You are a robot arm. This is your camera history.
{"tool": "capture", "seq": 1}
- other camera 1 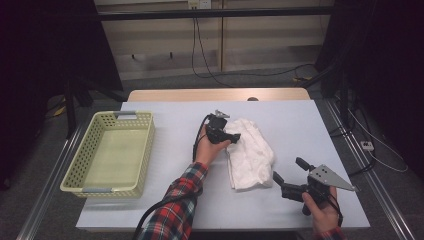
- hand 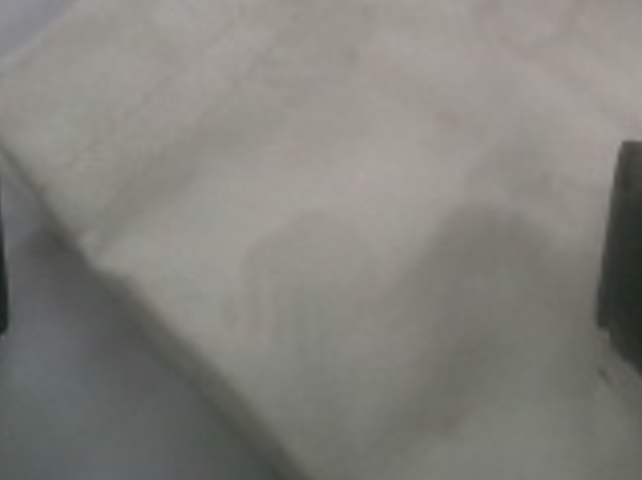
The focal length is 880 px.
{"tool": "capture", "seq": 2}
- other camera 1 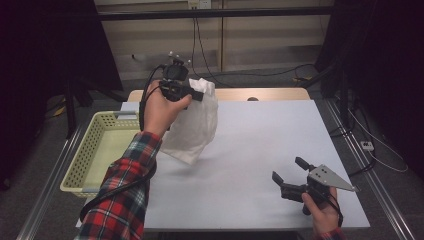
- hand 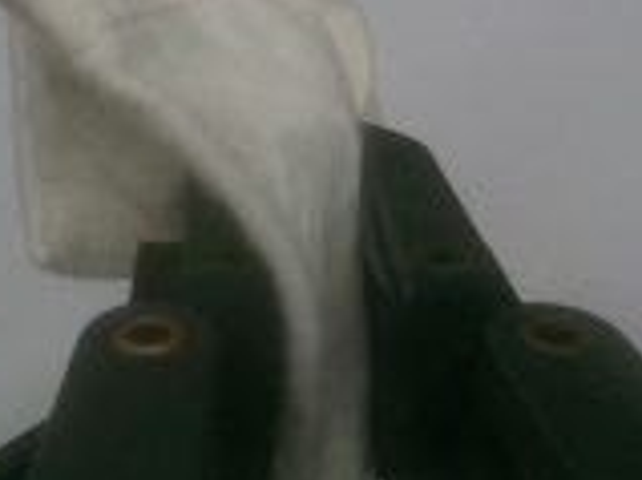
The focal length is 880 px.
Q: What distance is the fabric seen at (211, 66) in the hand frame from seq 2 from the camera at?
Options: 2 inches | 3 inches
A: 3 inches
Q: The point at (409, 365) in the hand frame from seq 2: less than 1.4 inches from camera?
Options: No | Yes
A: No
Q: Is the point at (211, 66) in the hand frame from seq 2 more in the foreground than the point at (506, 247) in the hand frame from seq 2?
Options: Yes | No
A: Yes
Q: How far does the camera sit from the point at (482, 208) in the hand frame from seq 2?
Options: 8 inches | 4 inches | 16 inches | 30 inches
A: 16 inches
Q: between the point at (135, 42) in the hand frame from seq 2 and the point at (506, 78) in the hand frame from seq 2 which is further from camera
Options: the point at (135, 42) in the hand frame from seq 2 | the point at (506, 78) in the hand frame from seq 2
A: the point at (506, 78) in the hand frame from seq 2
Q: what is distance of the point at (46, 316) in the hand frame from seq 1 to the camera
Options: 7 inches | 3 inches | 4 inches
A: 4 inches
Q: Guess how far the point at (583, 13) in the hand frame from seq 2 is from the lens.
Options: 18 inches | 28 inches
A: 18 inches
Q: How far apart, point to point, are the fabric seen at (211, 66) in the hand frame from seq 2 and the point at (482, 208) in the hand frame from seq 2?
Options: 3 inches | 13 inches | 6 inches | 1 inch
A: 13 inches
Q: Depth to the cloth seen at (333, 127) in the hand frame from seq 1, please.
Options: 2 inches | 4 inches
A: 4 inches
